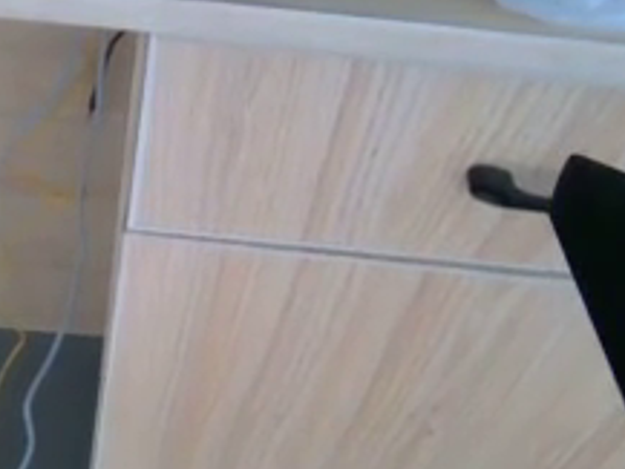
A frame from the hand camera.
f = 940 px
> Is the point at [565, 332] farther from the camera than the point at [349, 116], or is it the other way around?
The point at [565, 332]
> Next: the point at [465, 70] or the point at [108, 70], which is closer to the camera?
The point at [465, 70]
> Let me know the depth of the point at [614, 317]. In millimeters, please.
126 millimeters
> Which of the two, the point at [407, 269] or the point at [7, 352], is further from the camera?
The point at [7, 352]
> Distance, the point at [465, 70] to the point at [349, 116] in millimeters?
52 millimeters
> Please estimate how far the point at [7, 352] lies from the point at [614, 317]. In millimeters, please.
1198 millimeters
